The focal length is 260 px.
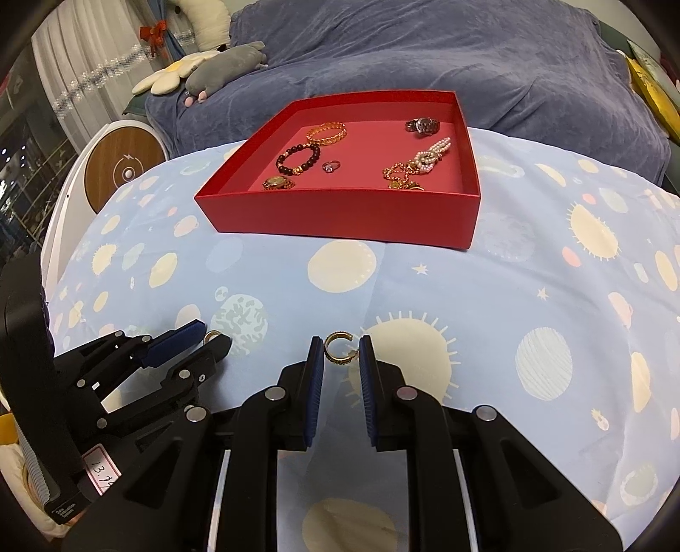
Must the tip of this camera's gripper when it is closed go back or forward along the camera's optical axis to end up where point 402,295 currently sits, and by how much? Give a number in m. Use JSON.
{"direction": "forward", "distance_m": 0.040}

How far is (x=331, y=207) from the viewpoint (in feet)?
0.592

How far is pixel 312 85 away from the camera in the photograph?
672 mm

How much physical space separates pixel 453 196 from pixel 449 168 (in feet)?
0.389

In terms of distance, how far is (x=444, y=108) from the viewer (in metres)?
0.279

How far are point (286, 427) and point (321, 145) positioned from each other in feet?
1.073

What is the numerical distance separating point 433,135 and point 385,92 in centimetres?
9.2

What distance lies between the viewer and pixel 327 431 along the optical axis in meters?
0.128

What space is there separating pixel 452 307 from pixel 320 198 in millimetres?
115

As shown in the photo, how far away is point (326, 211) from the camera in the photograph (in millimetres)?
186

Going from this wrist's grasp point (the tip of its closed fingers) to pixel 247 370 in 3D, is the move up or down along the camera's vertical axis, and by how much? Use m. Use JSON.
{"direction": "down", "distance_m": 0.027}

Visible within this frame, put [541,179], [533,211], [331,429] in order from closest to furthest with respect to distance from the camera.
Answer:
[331,429] < [533,211] < [541,179]

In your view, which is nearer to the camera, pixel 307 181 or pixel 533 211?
pixel 533 211

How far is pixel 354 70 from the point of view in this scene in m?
0.622

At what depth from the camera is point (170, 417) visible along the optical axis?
0.315 ft

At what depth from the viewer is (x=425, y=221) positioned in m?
0.166

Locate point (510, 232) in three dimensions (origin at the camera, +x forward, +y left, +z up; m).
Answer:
(0.177, -0.137, 0.035)

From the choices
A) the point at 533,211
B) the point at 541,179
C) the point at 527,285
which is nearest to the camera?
the point at 527,285

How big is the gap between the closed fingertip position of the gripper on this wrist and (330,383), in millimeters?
32

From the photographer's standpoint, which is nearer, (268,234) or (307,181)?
(268,234)

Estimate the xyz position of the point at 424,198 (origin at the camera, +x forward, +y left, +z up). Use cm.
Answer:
(15.1, -5.2, 4.7)

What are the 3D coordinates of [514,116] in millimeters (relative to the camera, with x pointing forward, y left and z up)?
(516, -497, 455)

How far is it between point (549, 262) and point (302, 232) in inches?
8.03

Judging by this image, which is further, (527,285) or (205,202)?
(205,202)

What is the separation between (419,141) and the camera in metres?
0.276

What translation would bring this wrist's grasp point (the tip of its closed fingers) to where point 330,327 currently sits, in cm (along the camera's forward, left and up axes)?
(3.7, 0.7, 0.3)

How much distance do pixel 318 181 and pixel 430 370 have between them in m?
0.213
